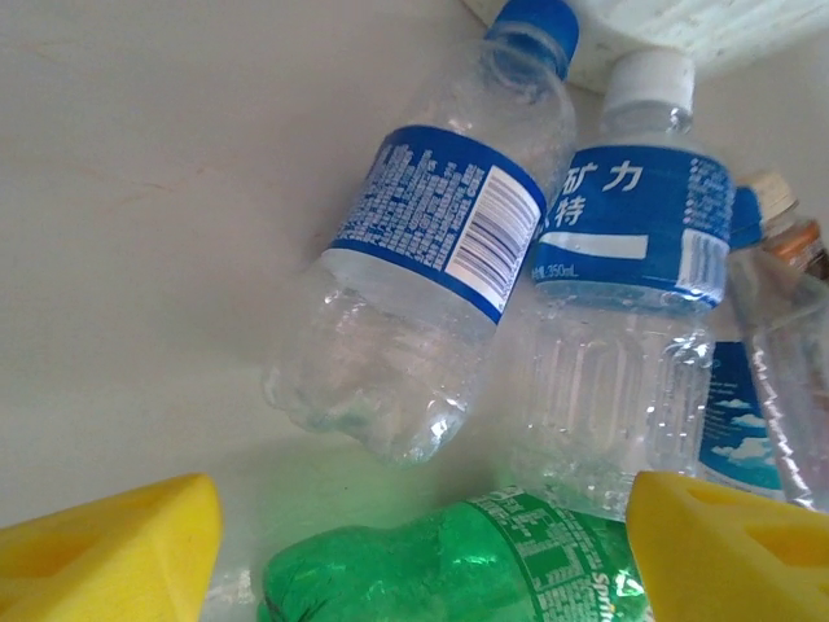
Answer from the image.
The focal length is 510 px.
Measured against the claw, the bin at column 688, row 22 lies right.
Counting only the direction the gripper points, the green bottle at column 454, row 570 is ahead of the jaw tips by 0.025 metres.
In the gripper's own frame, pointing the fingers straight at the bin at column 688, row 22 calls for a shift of 0.086 metres right and 0.085 metres up.
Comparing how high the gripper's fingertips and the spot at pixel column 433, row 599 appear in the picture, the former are higher.
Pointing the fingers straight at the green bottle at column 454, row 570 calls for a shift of 0.009 metres right and 0.052 metres down.
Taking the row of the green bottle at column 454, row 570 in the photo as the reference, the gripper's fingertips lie above it.
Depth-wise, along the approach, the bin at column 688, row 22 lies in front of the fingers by 0.119 metres.
